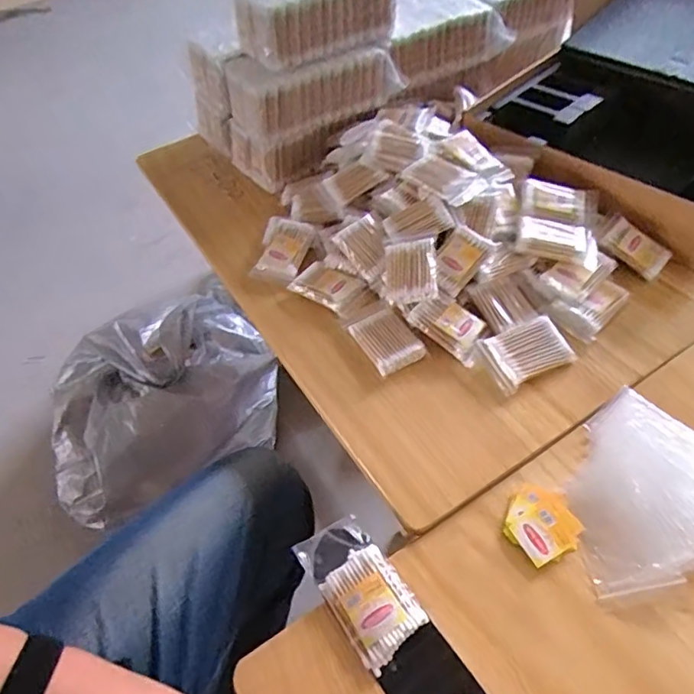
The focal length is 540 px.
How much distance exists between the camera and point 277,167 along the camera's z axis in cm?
83.2

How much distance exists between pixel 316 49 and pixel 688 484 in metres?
0.677

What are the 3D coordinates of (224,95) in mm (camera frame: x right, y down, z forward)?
(-191, -392, 841)

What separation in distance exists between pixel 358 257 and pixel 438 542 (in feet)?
1.167

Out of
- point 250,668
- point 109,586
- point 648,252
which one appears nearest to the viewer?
point 250,668

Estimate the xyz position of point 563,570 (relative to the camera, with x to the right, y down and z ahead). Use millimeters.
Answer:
(181, 187, 449)

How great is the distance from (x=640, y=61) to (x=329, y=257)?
55.5cm

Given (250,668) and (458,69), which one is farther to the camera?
(458,69)

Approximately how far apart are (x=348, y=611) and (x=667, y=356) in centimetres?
42.3

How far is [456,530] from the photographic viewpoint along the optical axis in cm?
47.8

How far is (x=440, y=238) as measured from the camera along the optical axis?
25.21 inches

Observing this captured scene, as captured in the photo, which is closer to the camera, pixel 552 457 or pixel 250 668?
pixel 250 668

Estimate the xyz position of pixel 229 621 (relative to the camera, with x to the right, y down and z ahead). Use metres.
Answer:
(-0.108, 0.254, 0.497)

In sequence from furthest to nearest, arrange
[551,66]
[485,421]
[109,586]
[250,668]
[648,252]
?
[551,66], [648,252], [485,421], [109,586], [250,668]

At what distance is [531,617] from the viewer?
433 mm

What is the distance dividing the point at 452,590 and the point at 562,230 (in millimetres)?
413

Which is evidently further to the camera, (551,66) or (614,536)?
(551,66)

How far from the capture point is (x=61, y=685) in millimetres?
291

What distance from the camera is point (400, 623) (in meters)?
0.422

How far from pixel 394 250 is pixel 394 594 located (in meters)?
0.376

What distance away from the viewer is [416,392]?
1.878ft

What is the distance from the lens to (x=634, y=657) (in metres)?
0.408

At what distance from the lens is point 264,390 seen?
1.120m
